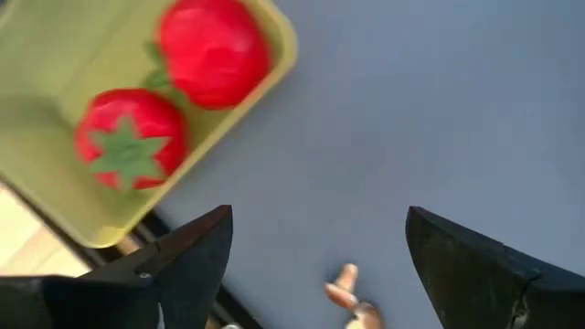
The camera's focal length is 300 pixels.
The fingertips would draw even with the yellow-green basket at pixel (46, 74) after a forward move of 13.8 centimeters.
The TCP must translate sideways to align with the yellow-green basket at pixel (46, 74), by 20.2 centimeters left.
Viewed through the wrist-mounted camera, the yellow-green basket at pixel (46, 74) is displaced vertically from the gripper's boresight by 4.6 centimeters up.
